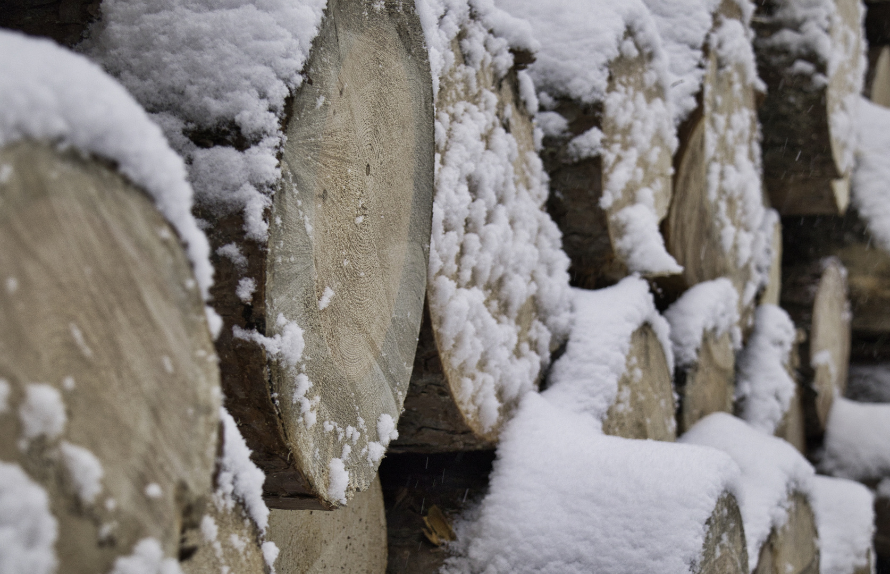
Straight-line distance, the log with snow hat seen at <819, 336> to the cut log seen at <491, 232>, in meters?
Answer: Estimated: 0.893 m.
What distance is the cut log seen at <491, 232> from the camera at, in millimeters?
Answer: Roughly 882 mm.
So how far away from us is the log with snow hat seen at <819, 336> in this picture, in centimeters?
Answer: 159.9 cm, roughly.
